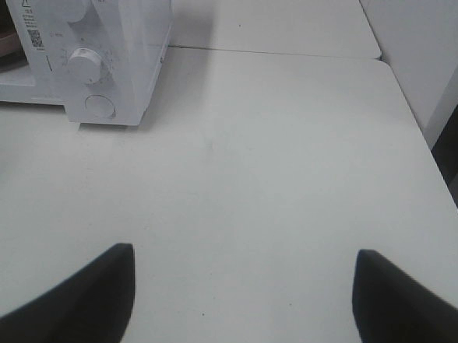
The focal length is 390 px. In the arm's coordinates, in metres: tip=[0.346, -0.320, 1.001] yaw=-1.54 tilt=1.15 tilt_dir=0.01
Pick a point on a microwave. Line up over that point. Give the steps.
Microwave: pixel (101, 54)
Going straight down, the gripper lands: below the picture
Gap right in the picture ≈ -0.152 m
Gap up in the picture ≈ 0.343 m
Picture right, in the arm's axes = (cos(yaw), sin(yaw)) = (cos(-1.54), sin(-1.54)) = (0.031, -1.000)
Picture up, in the arm's axes = (-sin(yaw), cos(yaw)) = (1.000, 0.031)
Move = gap right × picture right + gap up × picture up = -0.152 × (0.031, -1.000) + 0.343 × (1.000, 0.031) = (0.338, 0.163) m
New position = tip + move = (0.346, -0.320) + (0.338, 0.163) = (0.684, -0.157) m
Distance to move = √(0.338² + 0.163²) = 0.375 m
Lined up before the move (within 0.02 m)? 0.375 ≥ 0.02, so no
